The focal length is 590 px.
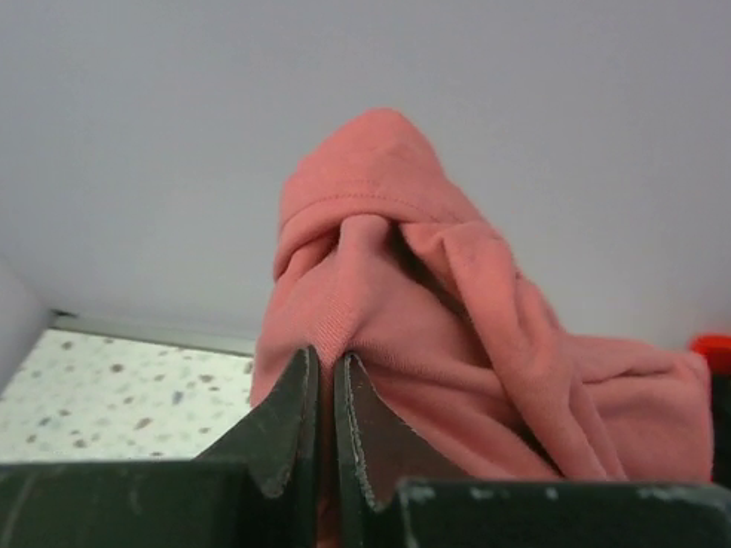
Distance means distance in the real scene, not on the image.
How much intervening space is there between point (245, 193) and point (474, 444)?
46.5 centimetres

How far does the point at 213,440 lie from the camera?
0.690 metres

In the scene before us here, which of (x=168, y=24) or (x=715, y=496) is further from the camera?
(x=168, y=24)

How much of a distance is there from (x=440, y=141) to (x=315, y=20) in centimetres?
13.1

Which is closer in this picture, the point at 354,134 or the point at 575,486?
the point at 575,486

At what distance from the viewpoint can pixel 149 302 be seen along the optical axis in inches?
31.48

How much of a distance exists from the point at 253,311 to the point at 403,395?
612 millimetres

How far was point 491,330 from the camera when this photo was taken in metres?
0.157

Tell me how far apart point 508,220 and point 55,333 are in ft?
2.358

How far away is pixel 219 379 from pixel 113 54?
416 mm

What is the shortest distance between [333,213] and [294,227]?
1.3 cm

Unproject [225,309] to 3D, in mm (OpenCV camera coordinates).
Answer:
(-184, 47, 756)

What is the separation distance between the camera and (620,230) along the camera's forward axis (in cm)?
48.8

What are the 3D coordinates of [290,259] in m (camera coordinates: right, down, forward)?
(-0.022, -0.004, 0.173)

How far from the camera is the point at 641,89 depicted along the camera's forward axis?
395mm

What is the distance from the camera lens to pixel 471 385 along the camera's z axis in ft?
0.507

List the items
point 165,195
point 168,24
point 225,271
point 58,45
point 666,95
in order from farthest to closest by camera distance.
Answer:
point 225,271 → point 165,195 → point 58,45 → point 168,24 → point 666,95

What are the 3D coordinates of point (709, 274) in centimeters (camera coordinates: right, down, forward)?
(28.5, 0.0, 49.7)

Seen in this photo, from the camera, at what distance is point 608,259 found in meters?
0.514

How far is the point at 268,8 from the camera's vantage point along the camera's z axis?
0.417 metres

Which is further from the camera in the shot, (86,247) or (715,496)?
(86,247)

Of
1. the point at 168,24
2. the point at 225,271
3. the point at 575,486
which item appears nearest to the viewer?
the point at 575,486

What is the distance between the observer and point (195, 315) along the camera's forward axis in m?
0.789
